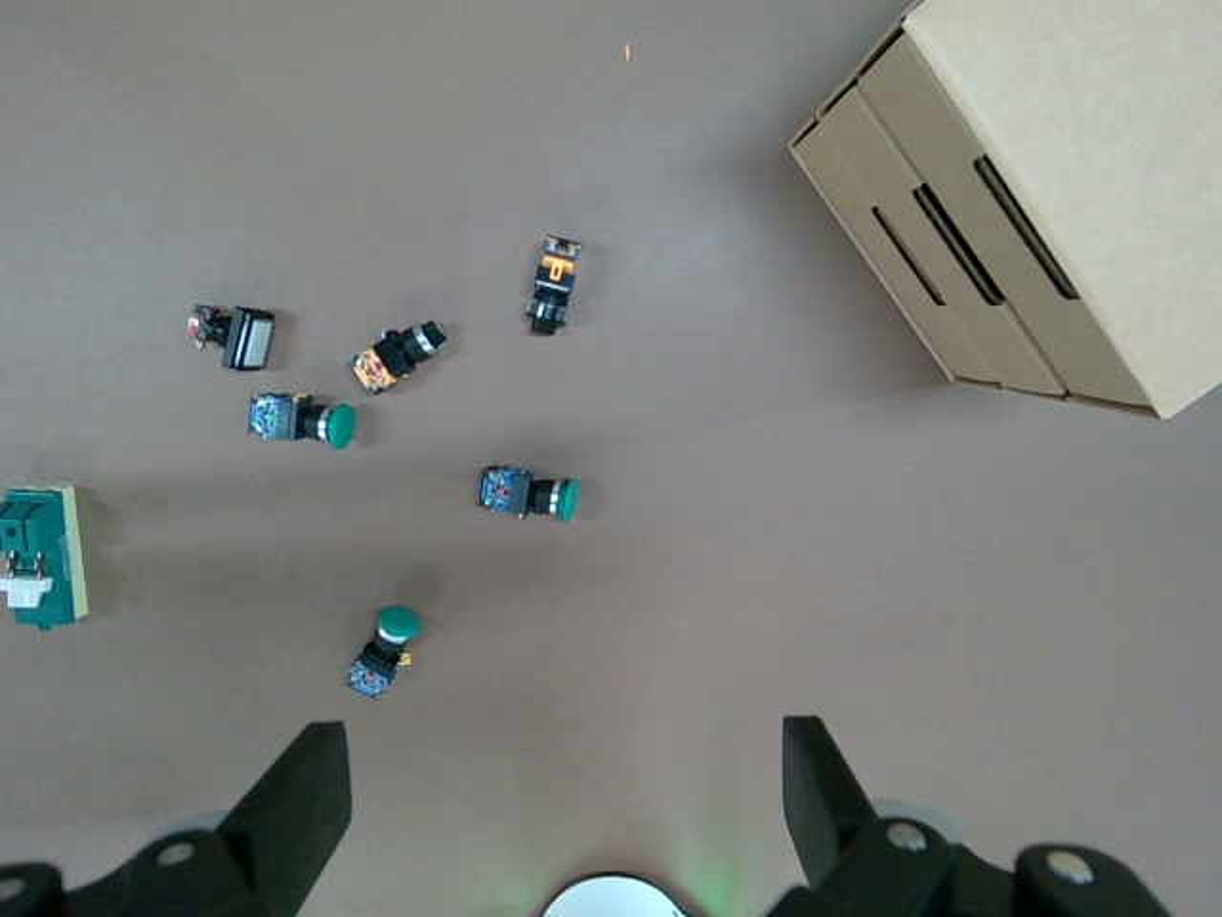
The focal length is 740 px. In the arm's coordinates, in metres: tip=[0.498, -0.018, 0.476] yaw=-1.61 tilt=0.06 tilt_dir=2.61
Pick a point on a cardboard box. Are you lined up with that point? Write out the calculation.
Cardboard box: at (1016, 153)
Going straight down, the gripper lands at: (613, 436)
Offset right in the image ≈ 0.203 m
Offset up in the image ≈ 0.170 m
Image right, in the arm's axes = (cos(yaw), sin(yaw)) = (cos(-1.61), sin(-1.61)) = (-0.039, -0.999)
Image up, in the arm's axes = (-sin(yaw), cos(yaw)) = (0.999, -0.039)
Move = offset right × image right + offset up × image up = 0.203 × (-0.039, -0.999) + 0.170 × (0.999, -0.039) = (0.162, -0.209) m
New position = tip + move = (0.498, -0.018) + (0.162, -0.209) = (0.660, -0.227) m
Distance to move = √(0.162² + (-0.209)²) = 0.264 m
Lined up (within 0.02 m)? 0.264 ≥ 0.02, so no
